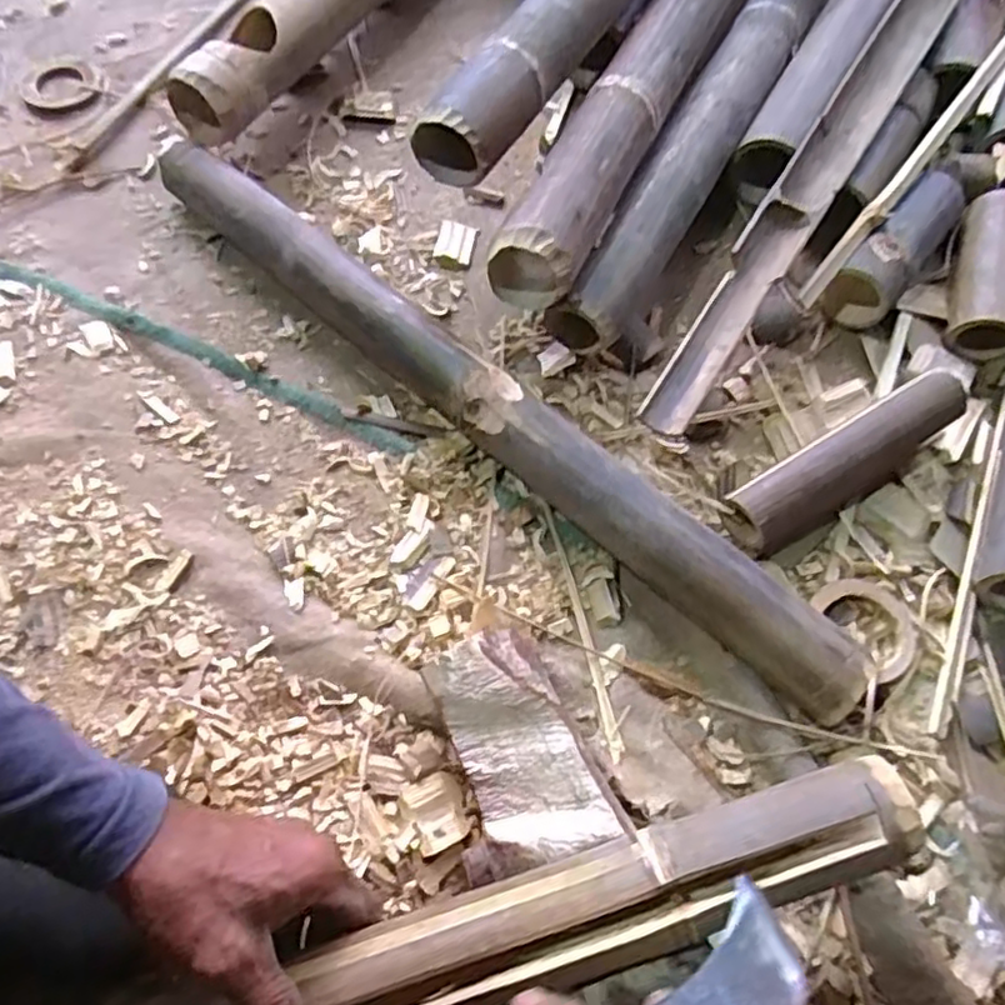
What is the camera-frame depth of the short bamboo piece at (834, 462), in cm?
57.0
